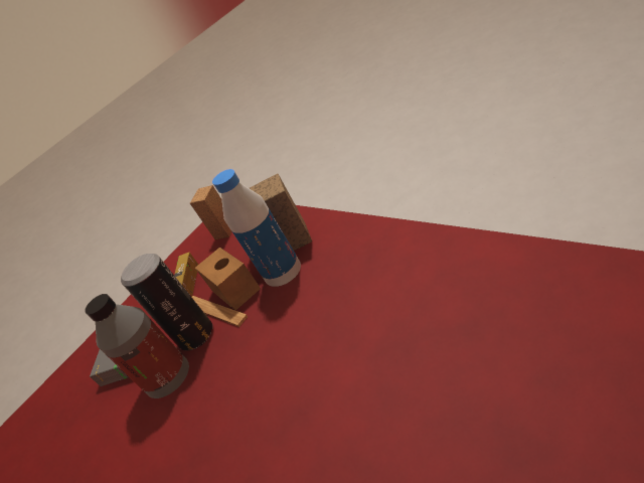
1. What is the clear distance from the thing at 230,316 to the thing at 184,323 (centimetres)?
0.7 centimeters.
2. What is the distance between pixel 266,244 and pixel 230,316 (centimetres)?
11.2 centimeters.
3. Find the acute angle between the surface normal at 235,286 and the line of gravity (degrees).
90°.
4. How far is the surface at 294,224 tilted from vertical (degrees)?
0°.
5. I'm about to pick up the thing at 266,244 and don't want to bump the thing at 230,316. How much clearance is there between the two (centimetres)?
5.5 centimeters.
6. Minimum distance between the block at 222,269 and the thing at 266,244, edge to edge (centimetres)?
1.1 centimeters.
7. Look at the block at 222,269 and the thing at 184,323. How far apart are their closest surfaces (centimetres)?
3.2 centimeters.
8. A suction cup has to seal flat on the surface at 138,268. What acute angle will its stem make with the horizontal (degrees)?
90°.
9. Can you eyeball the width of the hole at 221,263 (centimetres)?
2.3 centimeters.
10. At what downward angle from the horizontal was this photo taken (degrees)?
36°.
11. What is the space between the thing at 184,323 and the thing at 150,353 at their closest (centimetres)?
0.6 centimeters.
